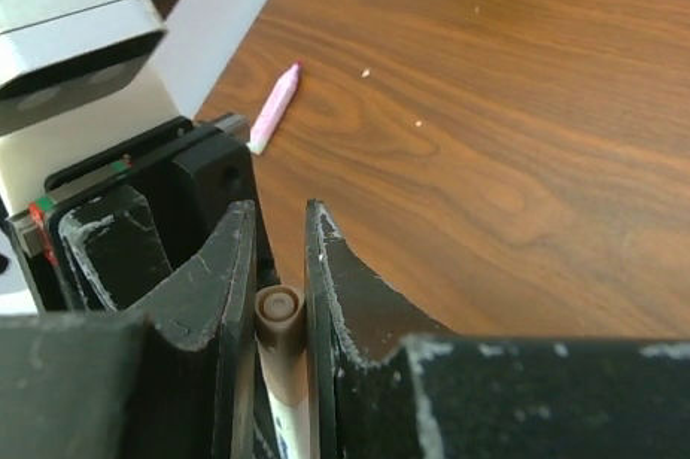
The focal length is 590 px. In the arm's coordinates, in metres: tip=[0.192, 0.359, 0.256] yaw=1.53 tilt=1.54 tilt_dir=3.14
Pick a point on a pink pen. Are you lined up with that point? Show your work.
Pink pen: at (282, 93)
Spot straight below the gripper: (626, 397)
Gap right in the image ≈ -0.211 m
Gap up in the image ≈ 0.316 m
Image right, in the arm's axes = (cos(yaw), sin(yaw)) = (cos(1.53), sin(1.53)) = (0.041, 0.999)
Image up, in the arm's axes = (-sin(yaw), cos(yaw)) = (-0.999, 0.041)
Move = gap right × image right + gap up × image up = -0.211 × (0.041, 0.999) + 0.316 × (-0.999, 0.041) = (-0.324, -0.198) m
New position = tip + move = (0.192, 0.359) + (-0.324, -0.198) = (-0.132, 0.161) m
Length of the move = √((-0.324)² + (-0.198)²) = 0.380 m
Lined up (within 0.02 m)? 0.380 ≥ 0.02, so no
